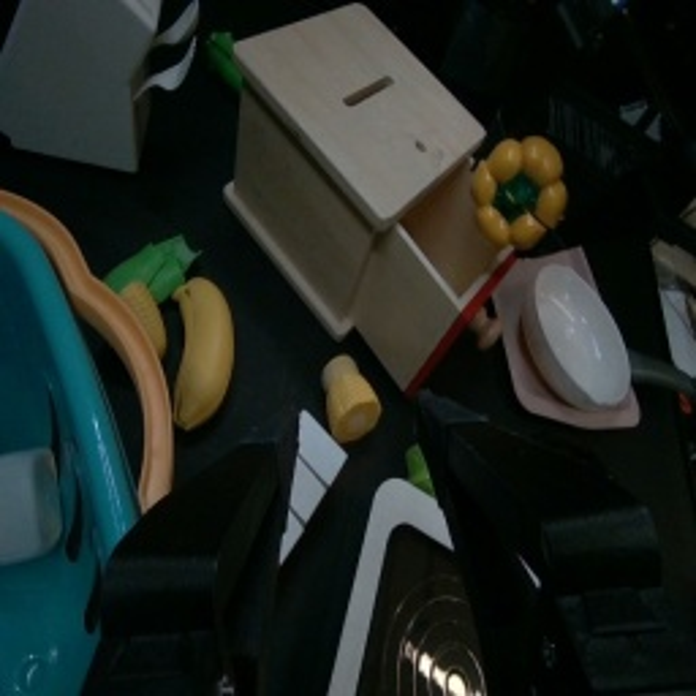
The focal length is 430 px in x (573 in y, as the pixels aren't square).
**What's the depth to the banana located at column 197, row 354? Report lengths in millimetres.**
273

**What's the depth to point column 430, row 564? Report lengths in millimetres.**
267

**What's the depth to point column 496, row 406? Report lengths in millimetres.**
381

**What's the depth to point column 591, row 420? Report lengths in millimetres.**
404

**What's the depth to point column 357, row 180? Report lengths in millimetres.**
269

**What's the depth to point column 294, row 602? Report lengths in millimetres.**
261

